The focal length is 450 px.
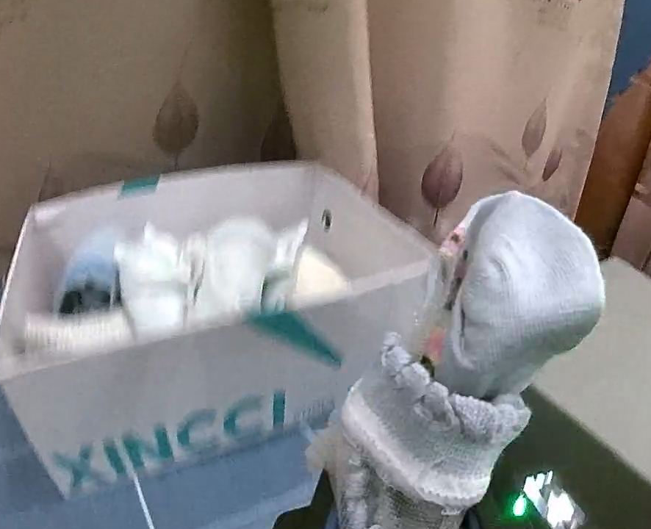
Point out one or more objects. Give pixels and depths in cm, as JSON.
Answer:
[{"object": "white box", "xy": [173, 402], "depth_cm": 25.5}, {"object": "pale blue garment", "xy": [479, 352], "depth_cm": 7.6}]

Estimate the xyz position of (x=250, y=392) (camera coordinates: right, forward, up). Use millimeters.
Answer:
(-50, 281, -81)

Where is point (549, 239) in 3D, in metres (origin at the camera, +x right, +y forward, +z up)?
(0.042, 0.078, 0.006)

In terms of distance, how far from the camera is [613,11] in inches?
23.27

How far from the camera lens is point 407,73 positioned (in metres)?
0.513

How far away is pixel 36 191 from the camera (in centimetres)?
44.6

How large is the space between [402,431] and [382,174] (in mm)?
549

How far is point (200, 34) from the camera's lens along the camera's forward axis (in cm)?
44.3

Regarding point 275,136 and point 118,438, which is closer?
point 118,438

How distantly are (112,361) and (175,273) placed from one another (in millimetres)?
88

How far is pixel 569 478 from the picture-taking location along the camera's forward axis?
1.080 feet

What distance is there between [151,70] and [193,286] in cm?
29.5

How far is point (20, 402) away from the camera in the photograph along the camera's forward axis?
0.662 feet

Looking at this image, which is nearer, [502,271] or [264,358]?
[502,271]

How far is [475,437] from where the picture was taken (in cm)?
7.7

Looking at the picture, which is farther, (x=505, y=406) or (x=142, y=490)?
(x=142, y=490)

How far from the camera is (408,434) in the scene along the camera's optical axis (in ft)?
0.273

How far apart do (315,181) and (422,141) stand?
0.587 feet
